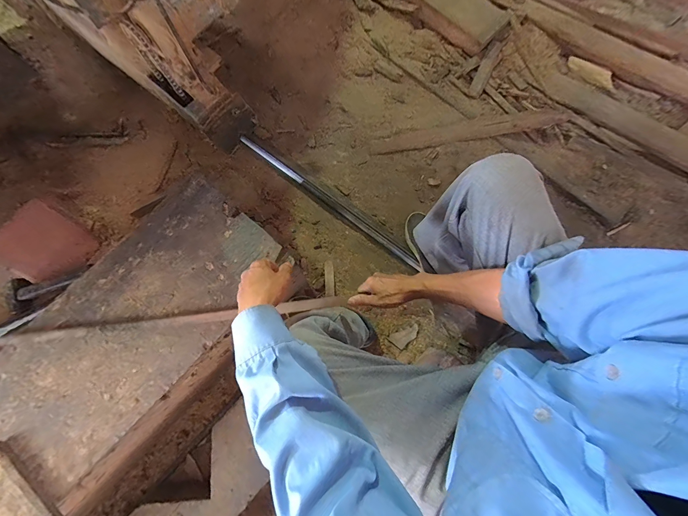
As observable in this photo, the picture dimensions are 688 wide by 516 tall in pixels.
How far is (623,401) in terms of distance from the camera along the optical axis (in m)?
0.245

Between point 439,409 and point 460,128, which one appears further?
point 460,128

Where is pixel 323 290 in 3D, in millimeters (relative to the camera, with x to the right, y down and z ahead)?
(-60, 96, 902)

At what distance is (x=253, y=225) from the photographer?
26.46 inches

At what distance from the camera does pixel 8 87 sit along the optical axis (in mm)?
1069

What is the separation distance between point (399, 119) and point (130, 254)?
875 mm

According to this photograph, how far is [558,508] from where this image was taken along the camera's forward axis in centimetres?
21.4

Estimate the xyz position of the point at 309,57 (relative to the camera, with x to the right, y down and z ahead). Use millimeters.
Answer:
(-125, -733, 1121)

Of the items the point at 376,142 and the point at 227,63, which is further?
the point at 227,63

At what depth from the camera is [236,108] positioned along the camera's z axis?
3.037 feet

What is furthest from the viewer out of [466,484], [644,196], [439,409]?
[644,196]

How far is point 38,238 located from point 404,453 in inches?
45.29

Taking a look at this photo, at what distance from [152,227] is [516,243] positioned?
0.707m

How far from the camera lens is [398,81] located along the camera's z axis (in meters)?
1.055

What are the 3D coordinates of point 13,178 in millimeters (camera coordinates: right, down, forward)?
(-1138, -272, 1053)

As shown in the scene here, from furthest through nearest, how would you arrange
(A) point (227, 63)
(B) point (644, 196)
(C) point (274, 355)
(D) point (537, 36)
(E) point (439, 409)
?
(A) point (227, 63), (D) point (537, 36), (B) point (644, 196), (E) point (439, 409), (C) point (274, 355)

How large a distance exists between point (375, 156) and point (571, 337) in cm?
83.5

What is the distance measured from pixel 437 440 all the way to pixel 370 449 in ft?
0.496

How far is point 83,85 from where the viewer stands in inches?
43.99

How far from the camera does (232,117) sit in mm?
936

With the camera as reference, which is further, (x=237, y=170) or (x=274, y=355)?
(x=237, y=170)

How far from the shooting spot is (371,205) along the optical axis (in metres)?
0.968

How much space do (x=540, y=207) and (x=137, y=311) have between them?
2.449 feet
